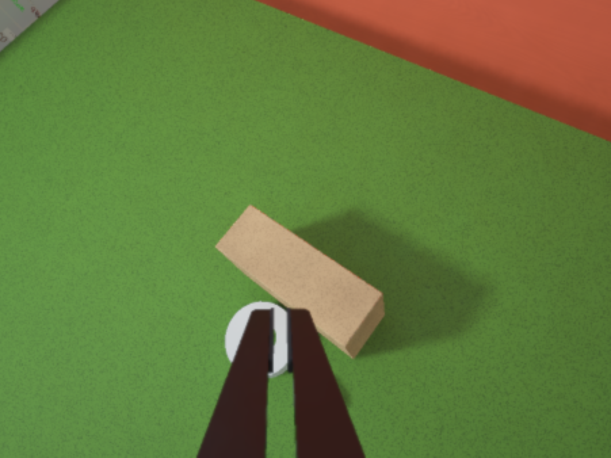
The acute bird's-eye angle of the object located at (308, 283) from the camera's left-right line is 38°.
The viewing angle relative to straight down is 25°.
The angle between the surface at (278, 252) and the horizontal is 0°.
